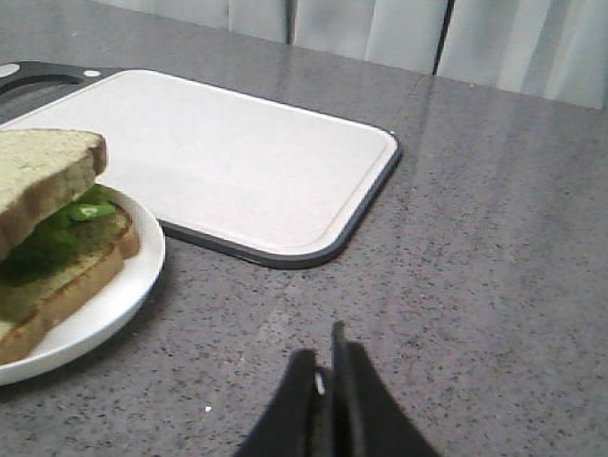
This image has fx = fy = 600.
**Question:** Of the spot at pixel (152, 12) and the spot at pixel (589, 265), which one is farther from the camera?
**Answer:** I'd go with the spot at pixel (152, 12).

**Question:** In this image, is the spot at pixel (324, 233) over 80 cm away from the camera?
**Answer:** No

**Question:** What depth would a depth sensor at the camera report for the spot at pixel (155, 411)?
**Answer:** Depth: 28.9 cm.

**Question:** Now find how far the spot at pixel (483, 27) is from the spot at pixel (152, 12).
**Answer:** Just about 44.5 cm.

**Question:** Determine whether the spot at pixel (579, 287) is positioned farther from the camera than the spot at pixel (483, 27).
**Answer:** No

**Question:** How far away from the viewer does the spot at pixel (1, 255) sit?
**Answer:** That's 27.7 cm.

